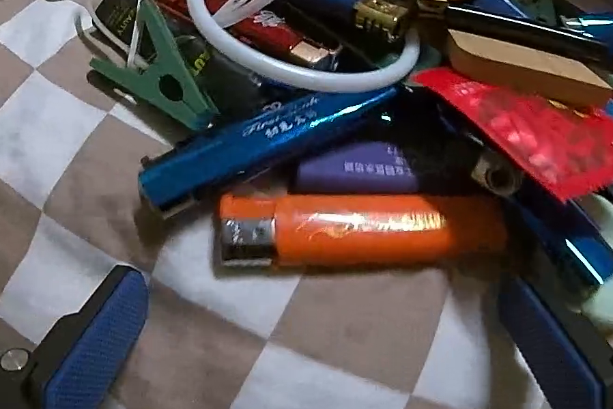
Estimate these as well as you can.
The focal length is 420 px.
Q1. Does the width of the orange lighter at (x=360, y=229) exceed 0.009 meters? Write 1 for yes and 0 for no.
A1. 1

Q2. Estimate the camera's range to the orange lighter at (x=360, y=229). Answer in metres. Round it.
A2. 0.11

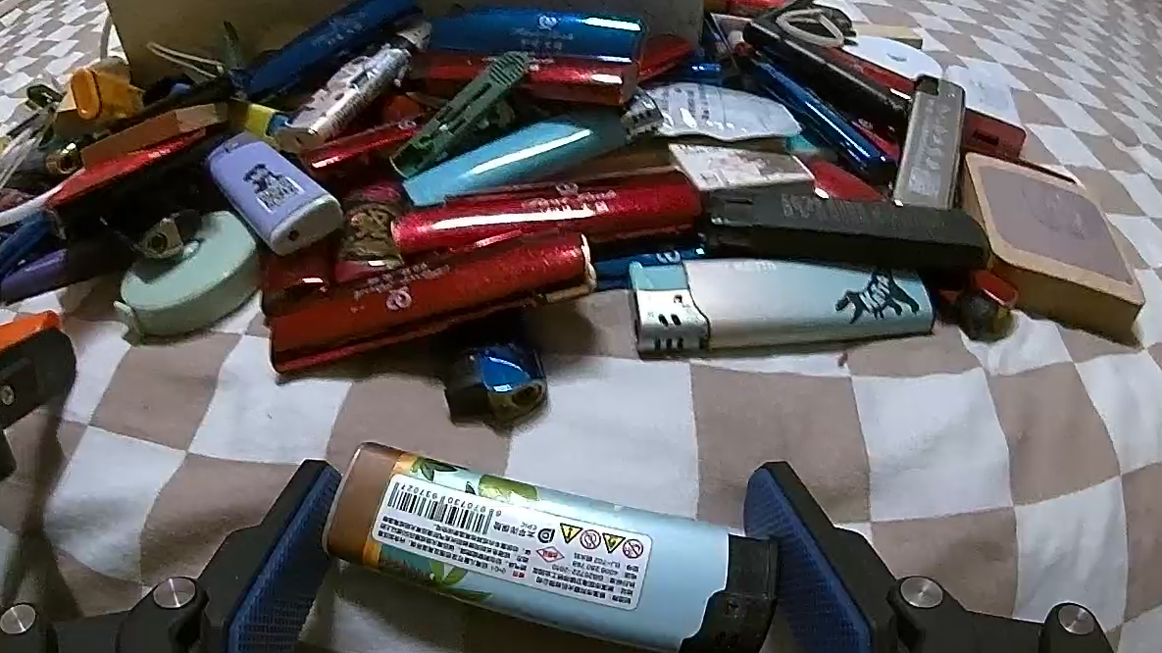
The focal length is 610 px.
Q3. Does the width of the small blue lighter at (x=499, y=378) exceed 0.01 meters? Write 1 for yes and 0 for no.
A3. 1

Q4. Estimate the camera's range to the small blue lighter at (x=499, y=378). Answer in metres. Round it.
A4. 0.13

